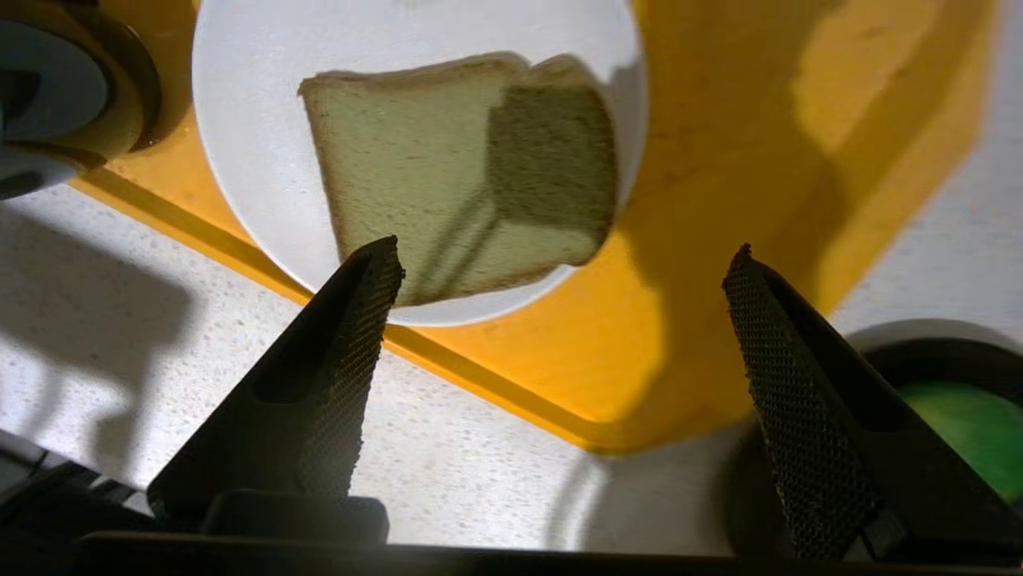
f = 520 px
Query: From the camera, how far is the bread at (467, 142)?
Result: 0.234 m
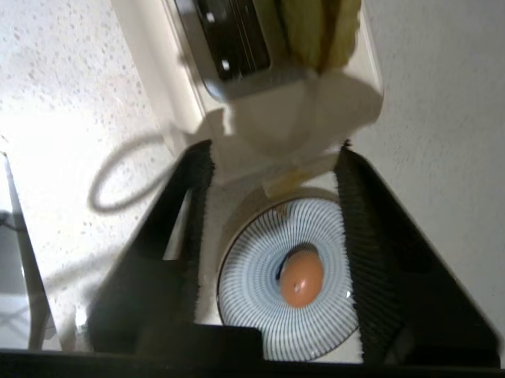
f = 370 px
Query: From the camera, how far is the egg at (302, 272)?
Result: 0.375 m
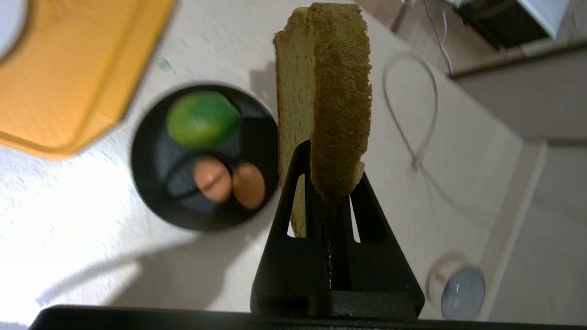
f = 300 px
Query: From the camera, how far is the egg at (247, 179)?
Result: 0.401 m
